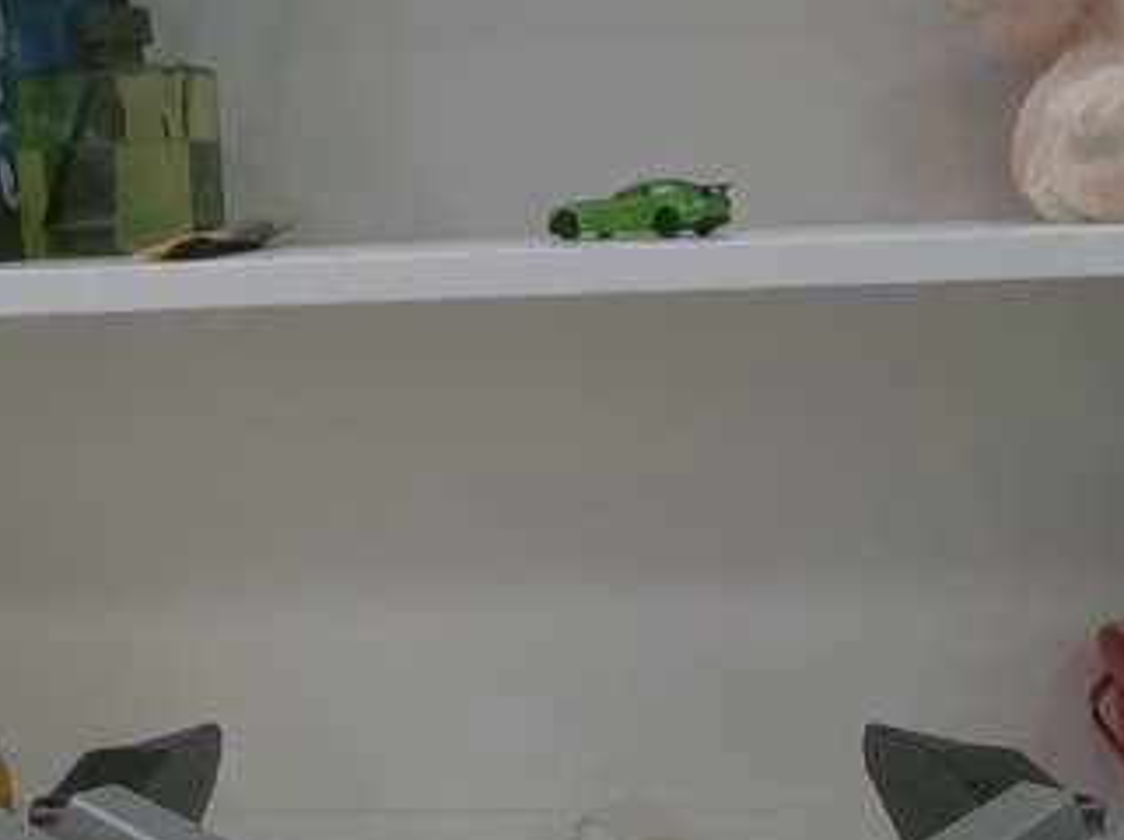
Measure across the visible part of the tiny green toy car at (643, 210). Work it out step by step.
Physical size ≈ 7.7 cm
Edge pixels: (554, 210), (730, 210)
Size in the image = 730 - 554 = 176 px
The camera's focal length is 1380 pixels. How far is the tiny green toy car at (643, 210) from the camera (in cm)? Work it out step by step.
Depth = focal length · physical size / size in the image = 1380 · 7.7 / 176 = 60.4 cm
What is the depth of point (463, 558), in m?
0.806
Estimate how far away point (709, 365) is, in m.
0.774
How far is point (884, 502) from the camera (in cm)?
78.1
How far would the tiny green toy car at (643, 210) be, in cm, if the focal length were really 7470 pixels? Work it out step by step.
Depth = focal length · physical size / size in the image = 7470 · 7.7 / 176 = 326.8 cm
